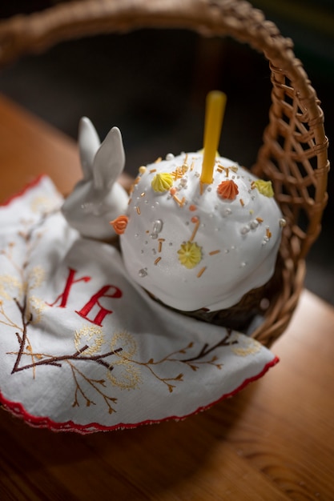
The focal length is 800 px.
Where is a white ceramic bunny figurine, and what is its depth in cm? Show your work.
Pixel: (97, 184)
Edges: (90, 122), (92, 237)
Size in the image = √((92 − 90)² + (237 − 122)²) = 115 px
Real size ≈ 8.9 cm
Distance = focal length × real size ÷ size in the image = 800 × 8.9 ÷ 115 = 61.9 cm
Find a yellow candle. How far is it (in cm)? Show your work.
Pixel: (212, 132)
Edges: (206, 182), (217, 90)
Size in the image = √((217 − 206)² + (182 − 90)²) = 93 px
Real size ≈ 5.8 cm
Distance = focal length × real size ÷ size in the image = 800 × 5.8 ÷ 93 = 49.9 cm
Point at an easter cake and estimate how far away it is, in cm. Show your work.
Pixel: (200, 232)
Edges: (114, 221), (279, 245)
Size in the image = √((279 − 114)² + (245 − 221)²) = 167 px
Real size ≈ 11.7 cm
Distance = focal length × real size ÷ size in the image = 800 × 11.7 ÷ 167 = 56.0 cm
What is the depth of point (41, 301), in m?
0.598
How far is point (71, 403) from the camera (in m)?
0.554
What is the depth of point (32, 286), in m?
0.612
